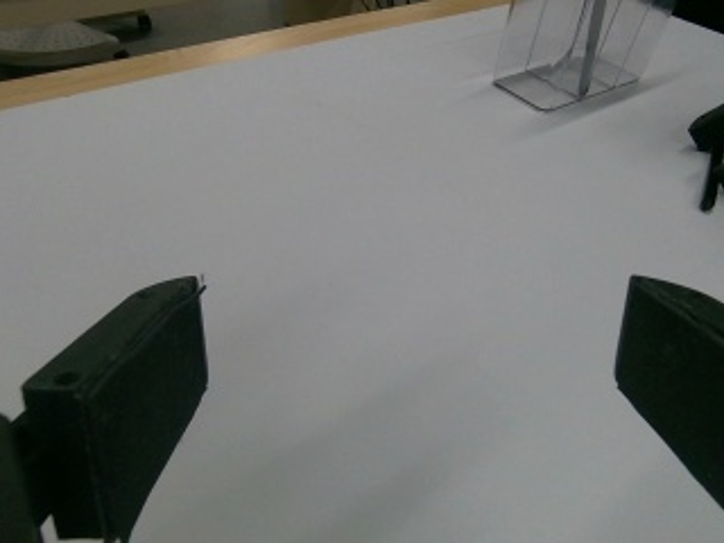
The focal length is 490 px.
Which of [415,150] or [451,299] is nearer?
[451,299]

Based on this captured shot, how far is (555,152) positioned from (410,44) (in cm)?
19.3

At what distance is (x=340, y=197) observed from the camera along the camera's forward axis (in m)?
0.29

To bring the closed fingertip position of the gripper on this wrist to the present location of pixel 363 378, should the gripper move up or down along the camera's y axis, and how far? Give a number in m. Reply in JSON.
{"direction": "down", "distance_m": 0.037}

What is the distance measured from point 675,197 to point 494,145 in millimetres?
116

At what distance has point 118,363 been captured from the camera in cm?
6.6

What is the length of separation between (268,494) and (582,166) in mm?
276

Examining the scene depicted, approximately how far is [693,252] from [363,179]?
18.9 cm

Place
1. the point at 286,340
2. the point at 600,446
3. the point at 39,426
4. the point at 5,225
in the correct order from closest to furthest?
the point at 39,426 → the point at 600,446 → the point at 286,340 → the point at 5,225

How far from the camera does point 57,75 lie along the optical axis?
412 mm

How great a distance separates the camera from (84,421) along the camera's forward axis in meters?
0.06

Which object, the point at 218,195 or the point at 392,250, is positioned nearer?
the point at 392,250

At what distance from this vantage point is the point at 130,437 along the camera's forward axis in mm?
68

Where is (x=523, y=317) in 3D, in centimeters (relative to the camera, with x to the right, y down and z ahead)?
(7.6, 2.2, 23.0)

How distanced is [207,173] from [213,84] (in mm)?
116

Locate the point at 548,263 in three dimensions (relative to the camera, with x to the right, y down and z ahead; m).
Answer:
(0.097, -0.004, 0.256)

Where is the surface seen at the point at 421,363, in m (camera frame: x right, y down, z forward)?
(0.026, 0.039, 0.210)

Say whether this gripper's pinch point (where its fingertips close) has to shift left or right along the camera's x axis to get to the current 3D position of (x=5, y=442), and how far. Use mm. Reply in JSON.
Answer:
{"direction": "left", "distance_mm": 51}

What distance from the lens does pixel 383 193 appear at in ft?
0.96

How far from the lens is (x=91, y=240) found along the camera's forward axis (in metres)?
0.25

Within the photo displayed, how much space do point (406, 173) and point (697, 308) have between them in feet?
0.78

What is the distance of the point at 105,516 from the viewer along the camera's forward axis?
0.206 ft

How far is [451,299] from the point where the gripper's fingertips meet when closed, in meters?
0.13

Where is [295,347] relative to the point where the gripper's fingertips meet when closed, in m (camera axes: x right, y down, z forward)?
(-0.038, 0.025, 0.099)

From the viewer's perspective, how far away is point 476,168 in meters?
0.31

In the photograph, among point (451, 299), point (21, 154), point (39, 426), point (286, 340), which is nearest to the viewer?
point (39, 426)

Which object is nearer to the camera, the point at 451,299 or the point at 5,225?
the point at 451,299
